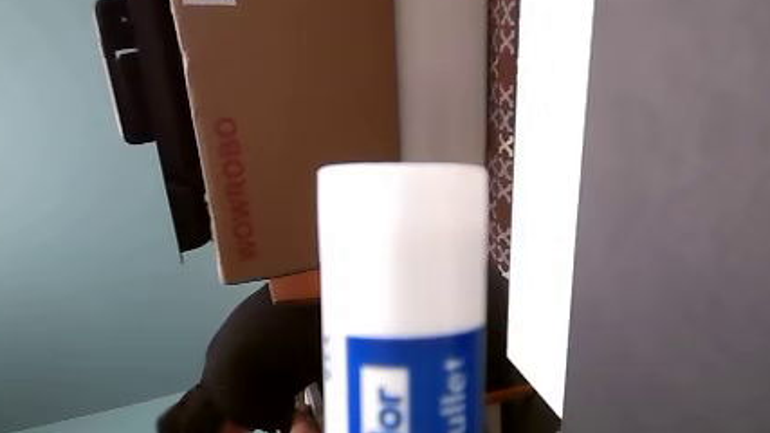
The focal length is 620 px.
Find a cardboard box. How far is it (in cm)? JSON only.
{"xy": [284, 71], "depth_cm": 61.5}
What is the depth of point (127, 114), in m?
0.61
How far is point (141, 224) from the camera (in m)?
2.85
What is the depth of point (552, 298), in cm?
39.9
